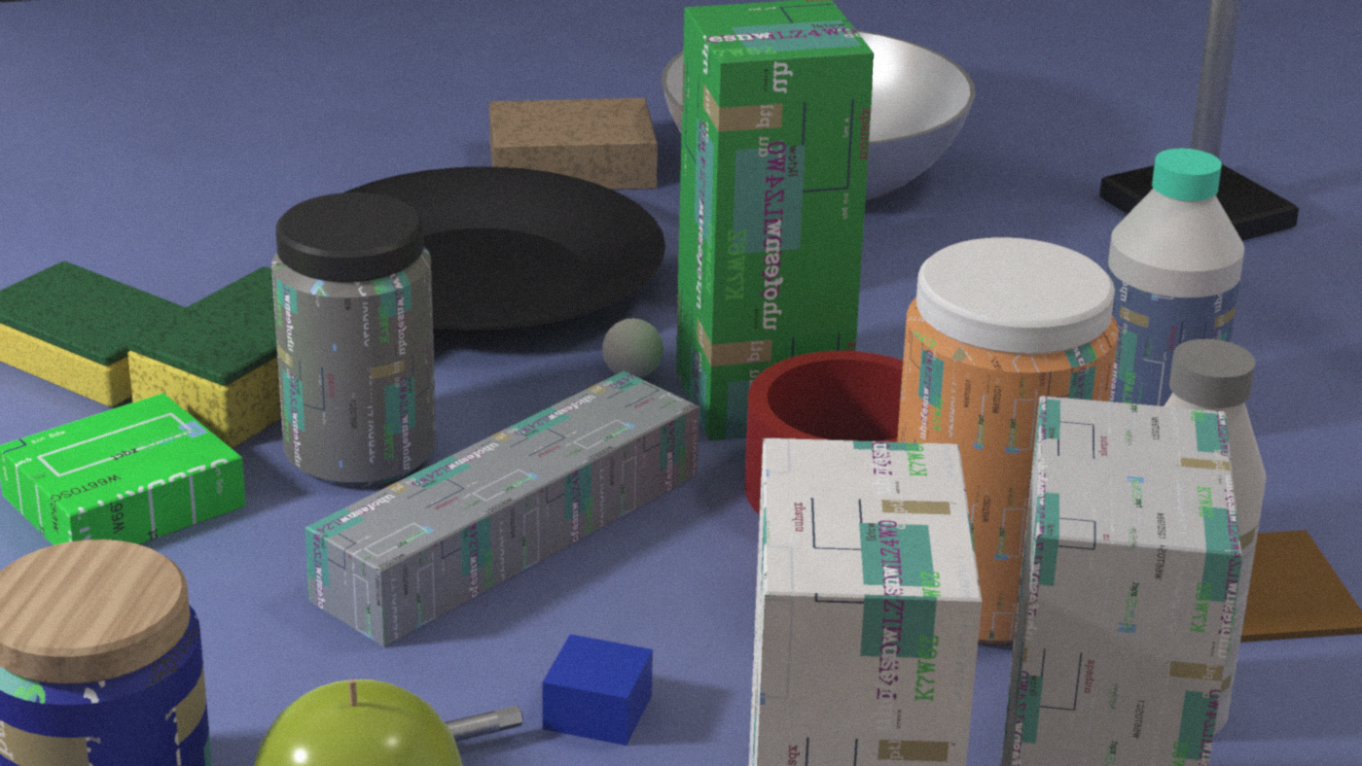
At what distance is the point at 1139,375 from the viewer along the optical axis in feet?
3.784

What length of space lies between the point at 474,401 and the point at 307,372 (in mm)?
121

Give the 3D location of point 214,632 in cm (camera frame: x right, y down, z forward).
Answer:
(-19.3, 10.4, 101.8)

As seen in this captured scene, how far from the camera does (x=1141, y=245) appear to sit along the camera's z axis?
3.710 ft

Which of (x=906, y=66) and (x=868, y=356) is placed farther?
(x=906, y=66)

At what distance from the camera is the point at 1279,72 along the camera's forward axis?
62.77 inches

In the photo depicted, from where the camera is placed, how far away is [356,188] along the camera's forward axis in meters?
1.353

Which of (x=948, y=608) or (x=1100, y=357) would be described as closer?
(x=948, y=608)

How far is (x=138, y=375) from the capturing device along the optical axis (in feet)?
3.806

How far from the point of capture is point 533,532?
1.058 metres

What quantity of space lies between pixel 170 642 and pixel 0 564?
22.6 centimetres

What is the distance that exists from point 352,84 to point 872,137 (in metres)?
0.333

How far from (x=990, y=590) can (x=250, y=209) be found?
55.6 centimetres

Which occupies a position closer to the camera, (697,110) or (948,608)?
(948,608)

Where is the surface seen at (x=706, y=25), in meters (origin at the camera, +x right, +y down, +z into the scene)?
(0.012, -0.161, 1.108)

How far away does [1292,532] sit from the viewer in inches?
43.22

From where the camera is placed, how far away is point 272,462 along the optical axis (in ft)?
3.736
